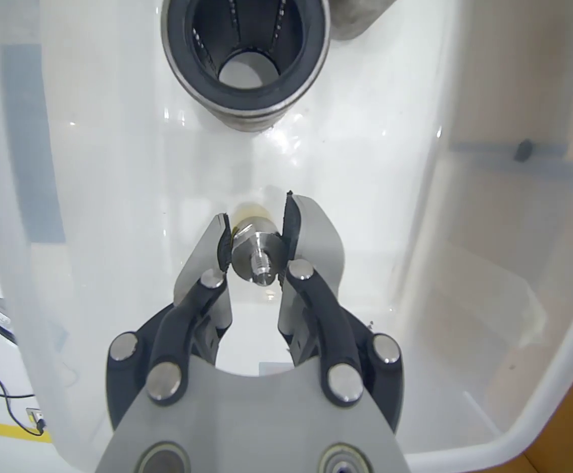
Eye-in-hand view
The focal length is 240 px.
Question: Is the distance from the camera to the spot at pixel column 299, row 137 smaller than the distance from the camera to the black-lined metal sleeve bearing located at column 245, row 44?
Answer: No.

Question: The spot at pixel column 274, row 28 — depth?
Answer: Roughly 8.7 cm.

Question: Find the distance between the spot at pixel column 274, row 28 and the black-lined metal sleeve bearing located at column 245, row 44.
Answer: Roughly 3.0 cm.

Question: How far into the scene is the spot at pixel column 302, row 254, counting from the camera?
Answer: Roughly 10.5 cm.

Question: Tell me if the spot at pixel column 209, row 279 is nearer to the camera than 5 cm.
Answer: No.

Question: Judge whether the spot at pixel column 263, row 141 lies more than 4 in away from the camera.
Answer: Yes.

